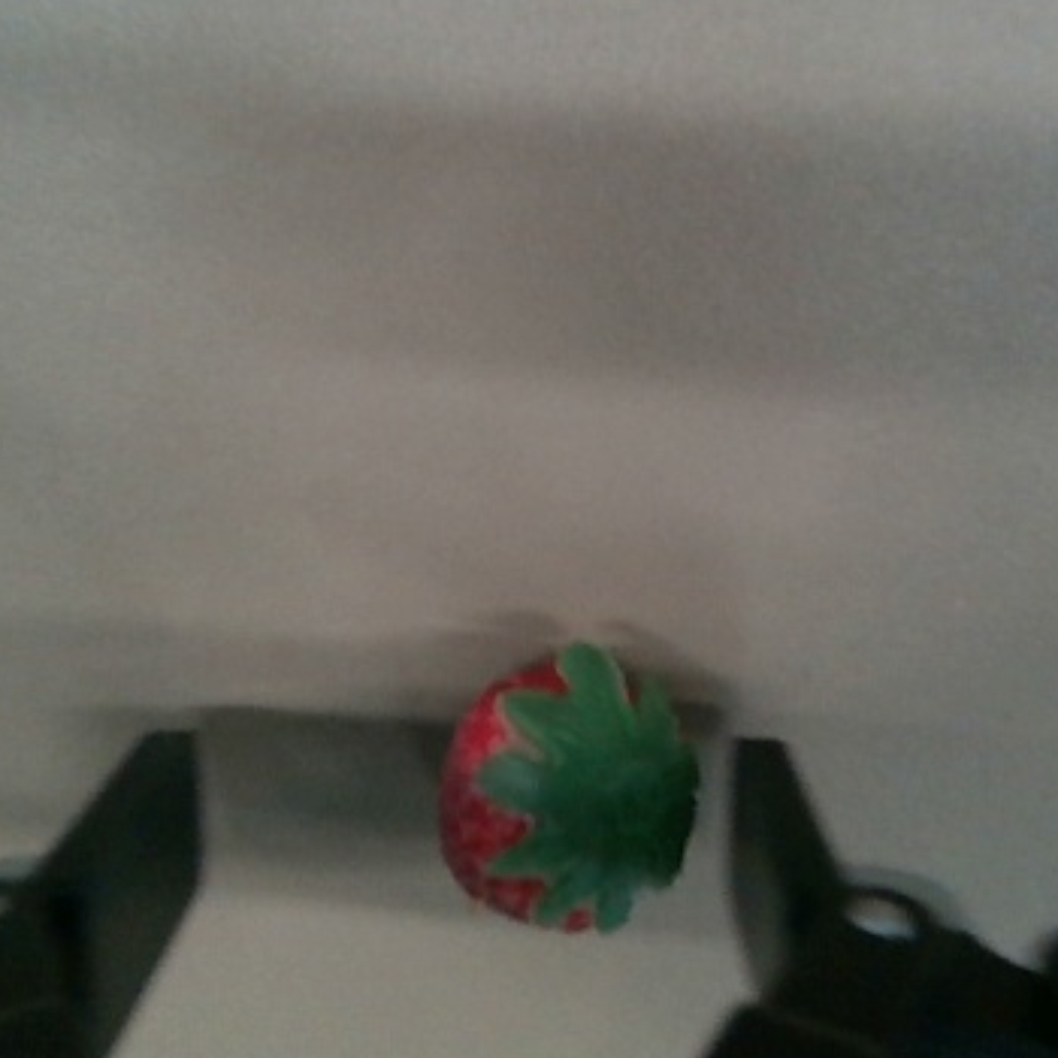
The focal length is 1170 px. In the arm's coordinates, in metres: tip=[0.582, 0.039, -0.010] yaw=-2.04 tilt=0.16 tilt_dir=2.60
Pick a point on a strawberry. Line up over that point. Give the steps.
Strawberry: pixel (566, 805)
Going straight down, the gripper lands at: (474, 784)
Error right in the picture ≈ 0.013 m
Error up in the picture ≈ 0.013 m
Picture right, in the arm's axes = (cos(yaw), sin(yaw)) = (cos(-2.04), sin(-2.04)) = (-0.452, -0.892)
Picture up, in the arm's axes = (-sin(yaw), cos(yaw)) = (0.892, -0.452)
Move = error right × picture right + error up × picture up = 0.013 × (-0.452, -0.892) + 0.013 × (0.892, -0.452) = (0.006, -0.017) m
Goal = tip + move = (0.582, 0.039) + (0.006, -0.017) = (0.588, 0.022) m
Length of the move = √(0.006² + (-0.017)²) = 0.018 m
Lined up already (within 0.02 m)? 0.018 < 0.02, so yes
